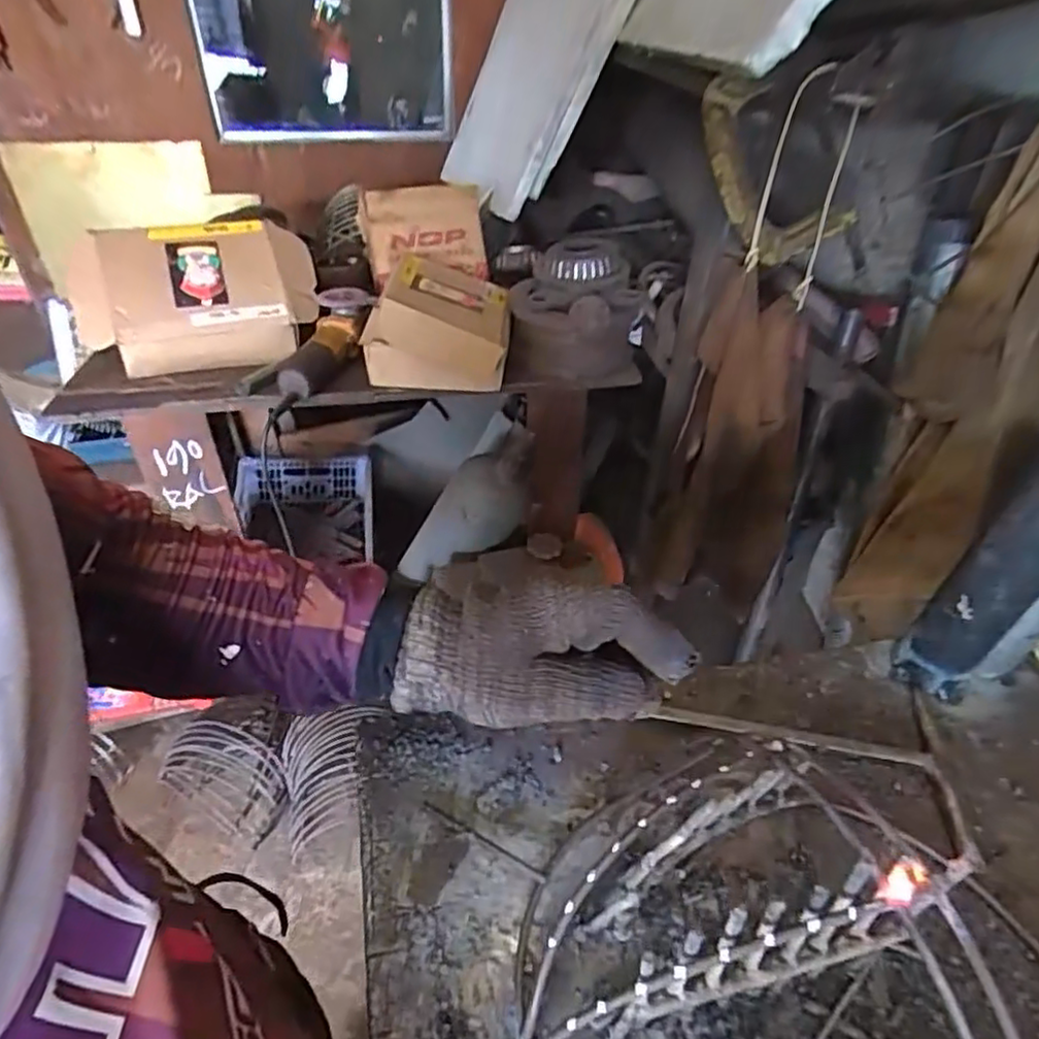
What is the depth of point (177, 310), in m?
1.060
